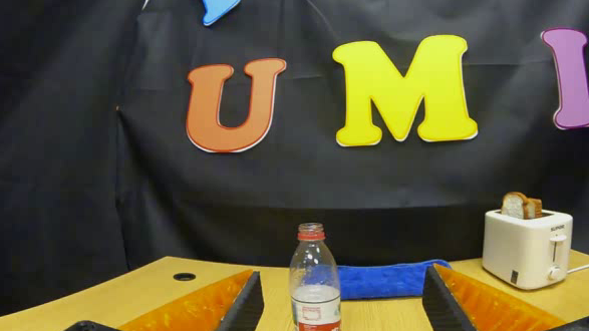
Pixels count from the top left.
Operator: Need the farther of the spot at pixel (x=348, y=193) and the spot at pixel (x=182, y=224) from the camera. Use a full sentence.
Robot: Of the two, the spot at pixel (x=348, y=193) and the spot at pixel (x=182, y=224), the farther is the spot at pixel (x=182, y=224).
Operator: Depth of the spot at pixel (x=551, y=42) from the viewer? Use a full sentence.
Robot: The camera sees the spot at pixel (x=551, y=42) at a depth of 22.5 in.
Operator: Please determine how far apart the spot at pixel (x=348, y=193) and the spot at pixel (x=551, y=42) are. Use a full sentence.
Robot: The segment joining the spot at pixel (x=348, y=193) and the spot at pixel (x=551, y=42) has a length of 27.4 in.
